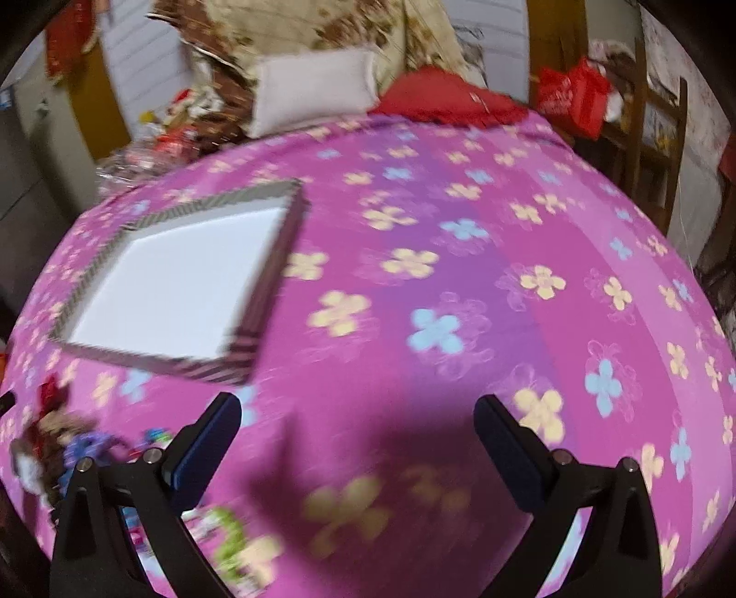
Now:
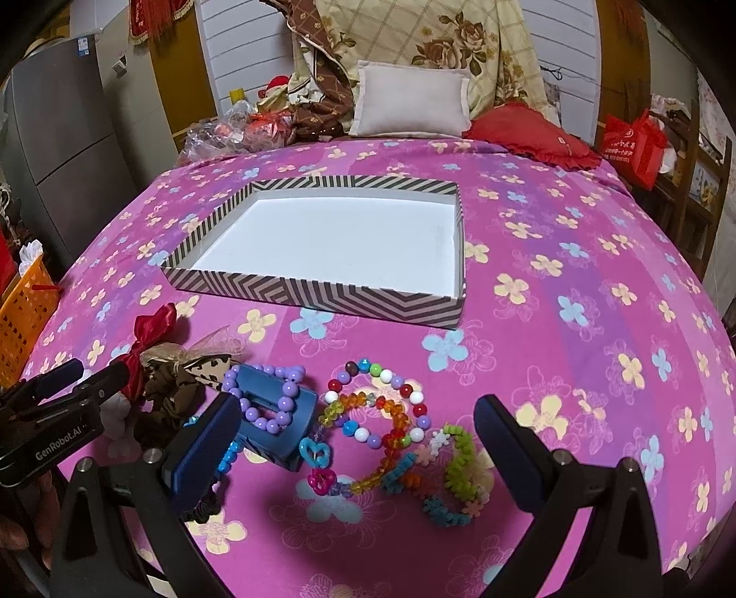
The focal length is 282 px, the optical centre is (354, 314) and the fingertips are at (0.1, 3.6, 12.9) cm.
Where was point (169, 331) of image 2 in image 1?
[53, 400]
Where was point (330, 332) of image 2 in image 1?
[146, 394]
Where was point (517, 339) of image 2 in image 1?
[326, 392]
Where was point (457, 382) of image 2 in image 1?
[234, 456]
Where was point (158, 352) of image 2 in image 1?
[47, 421]
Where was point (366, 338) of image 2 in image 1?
[167, 400]
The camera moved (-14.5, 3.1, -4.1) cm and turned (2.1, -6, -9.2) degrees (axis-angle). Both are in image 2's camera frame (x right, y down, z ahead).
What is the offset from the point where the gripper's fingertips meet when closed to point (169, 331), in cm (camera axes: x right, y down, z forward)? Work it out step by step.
Same point in image 1: (53, 400)
Lens distortion: too large to triangulate
Depth: about 23.3 cm
Right of the camera: about -18.2 cm
Down from the camera: about 1.7 cm
Offset = (right, down, depth) - fingertips = (-18.2, 1.7, 23.3) - (0.1, 3.6, 12.9) = (-18.3, -1.9, 10.4) cm
Between the fingers? no
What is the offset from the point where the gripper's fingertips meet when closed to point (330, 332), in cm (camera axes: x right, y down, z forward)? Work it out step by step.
Same point in image 1: (146, 394)
Lens distortion: too large to triangulate
Depth: about 23.6 cm
Right of the camera = (x - centre x) * depth / focal length = (330 - 354) * 23.6 / 282 = -2.0 cm
Down from the camera = (y - centre y) * depth / focal length = (332 - 314) * 23.6 / 282 = 1.5 cm
Offset = (right, down, depth) - fingertips = (-2.0, 1.5, 23.6) - (0.1, 3.6, 12.9) = (-2.1, -2.1, 10.7) cm
Between the fingers? no
